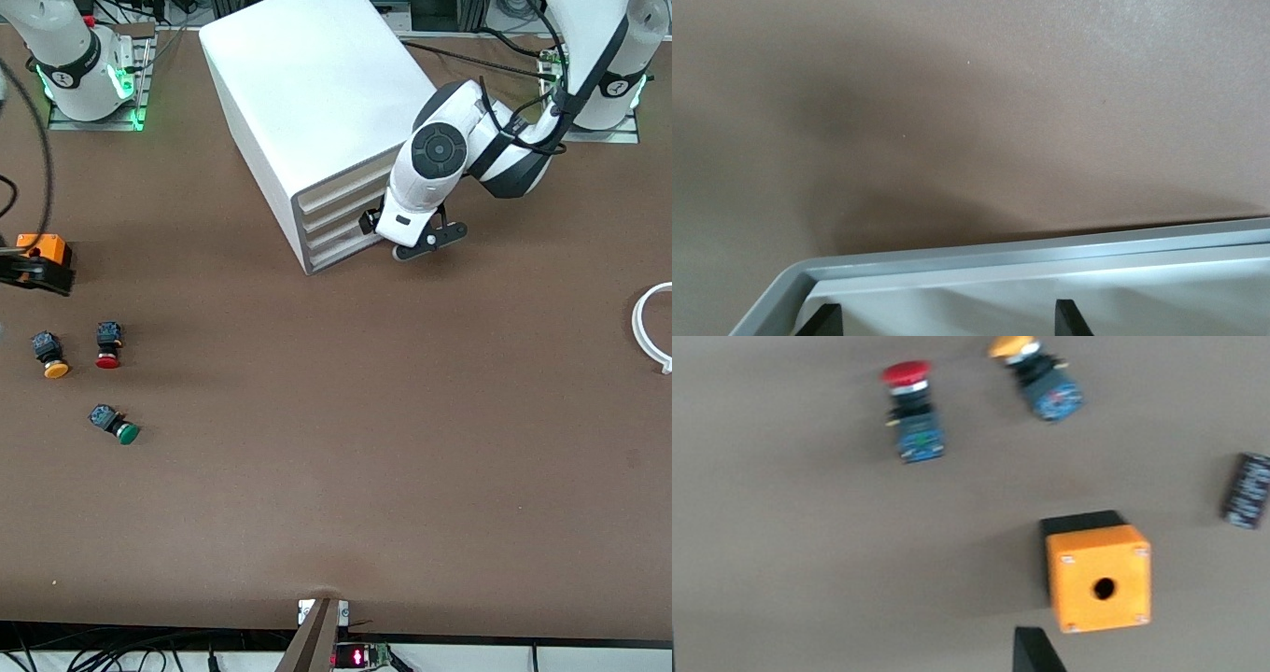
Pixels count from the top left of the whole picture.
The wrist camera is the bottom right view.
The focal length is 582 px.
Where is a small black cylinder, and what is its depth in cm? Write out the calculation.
Pixel: (1254, 488)
Opposite edges: (1236, 525), (1263, 455)
Size in pixels = sqrt((1263 - 1236)^2 + (525 - 455)^2) = 75 px
Actual size ≈ 6.5 cm
Distance = focal length * actual size / size in pixels = 582 * 6.5 / 75 = 50.4 cm
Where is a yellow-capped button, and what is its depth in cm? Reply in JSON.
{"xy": [1035, 366], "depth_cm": 45.9}
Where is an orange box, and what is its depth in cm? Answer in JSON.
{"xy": [1098, 578], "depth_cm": 47.2}
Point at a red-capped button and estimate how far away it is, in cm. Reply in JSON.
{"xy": [911, 408], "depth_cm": 47.1}
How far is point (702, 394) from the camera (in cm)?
48.9
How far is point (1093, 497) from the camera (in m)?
0.52
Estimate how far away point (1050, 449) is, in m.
0.50
